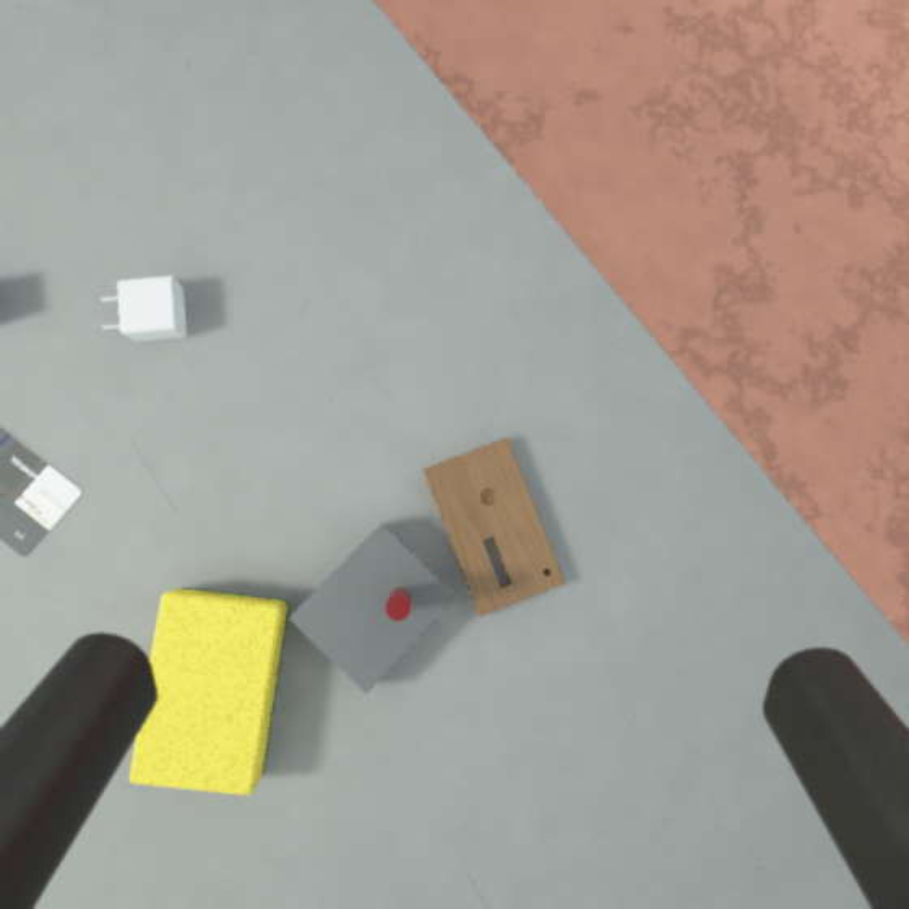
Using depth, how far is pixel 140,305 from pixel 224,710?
0.257 m

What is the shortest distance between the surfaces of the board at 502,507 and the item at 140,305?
0.183 m

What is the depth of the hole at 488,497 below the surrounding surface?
0.004 m

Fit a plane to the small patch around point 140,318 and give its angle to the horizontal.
1°

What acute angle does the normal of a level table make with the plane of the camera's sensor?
83°

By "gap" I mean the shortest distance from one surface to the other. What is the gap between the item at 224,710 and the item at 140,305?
0.165 m

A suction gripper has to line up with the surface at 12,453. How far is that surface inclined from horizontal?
0°

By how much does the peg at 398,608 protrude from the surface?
0.040 m

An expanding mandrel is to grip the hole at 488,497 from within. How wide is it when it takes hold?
0.011 m

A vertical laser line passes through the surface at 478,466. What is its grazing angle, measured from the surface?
90°

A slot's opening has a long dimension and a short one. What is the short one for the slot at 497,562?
0.008 m

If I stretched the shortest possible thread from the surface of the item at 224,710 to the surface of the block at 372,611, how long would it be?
0.004 m

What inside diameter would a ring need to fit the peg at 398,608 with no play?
0.014 m

